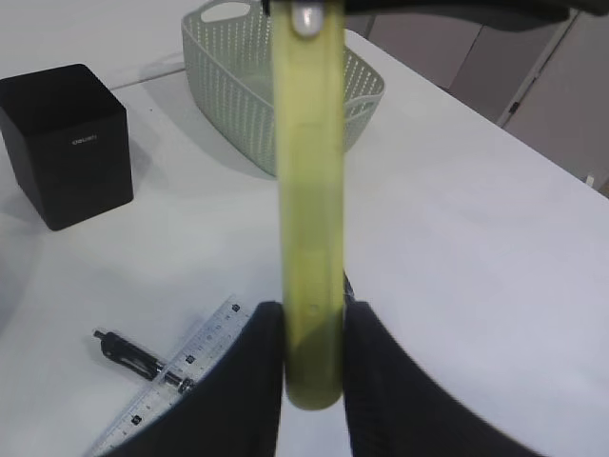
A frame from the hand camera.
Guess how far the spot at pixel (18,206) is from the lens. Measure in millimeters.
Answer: 404 mm
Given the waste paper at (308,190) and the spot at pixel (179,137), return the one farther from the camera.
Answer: The spot at pixel (179,137)
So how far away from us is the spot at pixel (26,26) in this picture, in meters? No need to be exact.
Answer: 0.58 m
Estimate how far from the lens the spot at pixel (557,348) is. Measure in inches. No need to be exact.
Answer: 17 in
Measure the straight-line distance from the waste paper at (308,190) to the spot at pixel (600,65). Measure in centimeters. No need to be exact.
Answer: 177 cm
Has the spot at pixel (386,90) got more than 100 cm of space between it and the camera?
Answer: No
